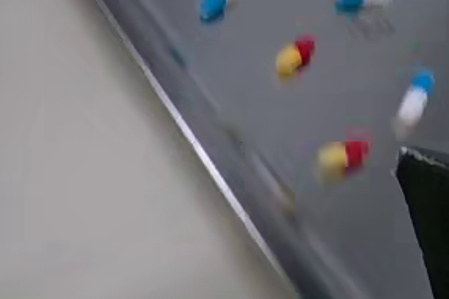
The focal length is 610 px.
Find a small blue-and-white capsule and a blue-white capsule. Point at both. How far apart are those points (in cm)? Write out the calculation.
Small blue-and-white capsule: at (415, 101), depth ≈ 22.0 cm
Blue-white capsule: at (215, 2), depth ≈ 25.5 cm
Gap across the image ≈ 8.0 cm
Depth gap = 25.5 − 22.0 = 3.5 cm
Distance = √(gap across the image² + depth gap²) = √(8.0² + 3.5²) = 8.7 cm
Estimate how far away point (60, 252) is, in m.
0.203
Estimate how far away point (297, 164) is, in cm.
21.7
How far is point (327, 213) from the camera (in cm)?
20.5
